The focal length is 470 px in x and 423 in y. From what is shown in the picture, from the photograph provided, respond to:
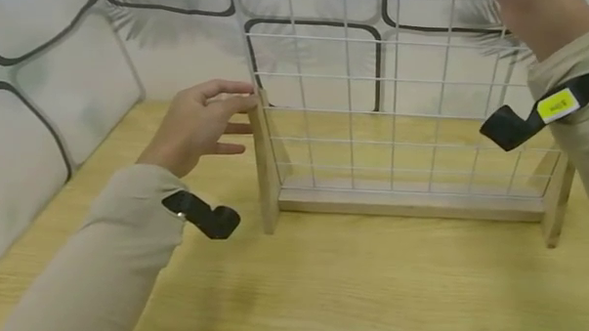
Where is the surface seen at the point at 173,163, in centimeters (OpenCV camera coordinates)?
(-10.4, -0.3, 44.6)

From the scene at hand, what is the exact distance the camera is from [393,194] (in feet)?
1.942

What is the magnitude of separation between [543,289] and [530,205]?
117mm

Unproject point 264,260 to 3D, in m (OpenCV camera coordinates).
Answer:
(-0.033, 0.123, 0.583)

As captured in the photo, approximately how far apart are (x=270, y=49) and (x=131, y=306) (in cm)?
44.1

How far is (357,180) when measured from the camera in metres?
0.595

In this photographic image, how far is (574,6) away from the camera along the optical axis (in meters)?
0.264

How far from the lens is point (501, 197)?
0.561 metres

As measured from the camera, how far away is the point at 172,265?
594 millimetres

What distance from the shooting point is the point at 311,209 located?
621 mm

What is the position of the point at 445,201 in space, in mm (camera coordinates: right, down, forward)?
(190, 53, 580)

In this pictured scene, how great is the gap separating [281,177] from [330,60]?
8.17 inches

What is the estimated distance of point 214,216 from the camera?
1.465 ft

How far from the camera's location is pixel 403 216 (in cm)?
59.8

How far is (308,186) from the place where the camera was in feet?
2.024

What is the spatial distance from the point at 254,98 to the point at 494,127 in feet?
0.944
